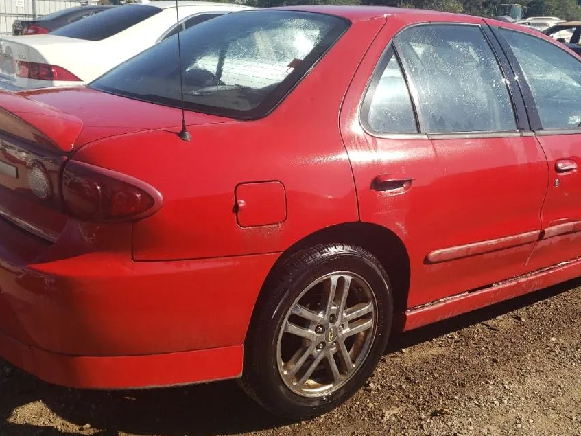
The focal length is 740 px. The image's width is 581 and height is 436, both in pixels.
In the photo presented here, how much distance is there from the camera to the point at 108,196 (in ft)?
7.83

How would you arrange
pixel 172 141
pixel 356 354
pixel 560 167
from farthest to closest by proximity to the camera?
pixel 560 167, pixel 356 354, pixel 172 141

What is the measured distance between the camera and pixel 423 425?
2985 millimetres

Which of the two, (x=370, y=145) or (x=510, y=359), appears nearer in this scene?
(x=370, y=145)

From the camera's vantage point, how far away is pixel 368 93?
9.94ft

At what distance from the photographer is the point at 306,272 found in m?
2.72

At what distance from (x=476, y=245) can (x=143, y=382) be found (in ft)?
5.37

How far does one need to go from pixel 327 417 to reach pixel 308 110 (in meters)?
1.25

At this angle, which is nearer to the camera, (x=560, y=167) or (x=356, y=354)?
(x=356, y=354)

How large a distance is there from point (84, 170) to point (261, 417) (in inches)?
49.8

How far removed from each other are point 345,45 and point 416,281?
1.05 metres

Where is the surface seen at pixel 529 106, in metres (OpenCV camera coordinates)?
(1.20, -0.56, 3.67)

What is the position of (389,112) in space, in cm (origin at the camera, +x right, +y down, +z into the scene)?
(42, -44, 308)

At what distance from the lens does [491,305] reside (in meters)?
4.27

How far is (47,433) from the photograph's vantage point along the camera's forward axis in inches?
113

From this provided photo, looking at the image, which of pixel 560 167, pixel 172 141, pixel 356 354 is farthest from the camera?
pixel 560 167

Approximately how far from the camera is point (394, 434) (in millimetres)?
2911

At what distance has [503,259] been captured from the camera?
3554 mm

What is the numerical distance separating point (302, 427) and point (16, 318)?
117cm

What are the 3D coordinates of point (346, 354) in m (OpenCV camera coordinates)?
(0.23, 0.55, 3.00)

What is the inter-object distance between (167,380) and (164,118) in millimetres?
935

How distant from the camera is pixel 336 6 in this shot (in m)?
3.66
